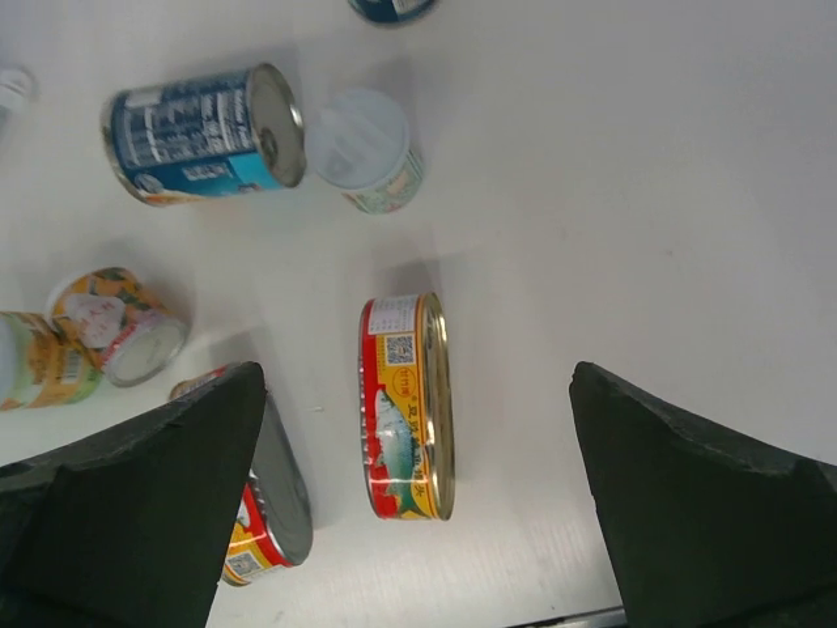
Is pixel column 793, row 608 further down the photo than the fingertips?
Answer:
yes
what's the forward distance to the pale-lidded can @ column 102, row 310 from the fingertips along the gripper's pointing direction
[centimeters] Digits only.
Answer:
15
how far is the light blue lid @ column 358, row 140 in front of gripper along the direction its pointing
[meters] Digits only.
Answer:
0.21
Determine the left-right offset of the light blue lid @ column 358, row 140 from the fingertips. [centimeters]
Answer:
left by 4
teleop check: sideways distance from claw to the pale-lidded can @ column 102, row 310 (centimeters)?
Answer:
left by 22
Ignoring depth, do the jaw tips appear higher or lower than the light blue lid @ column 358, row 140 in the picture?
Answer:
lower
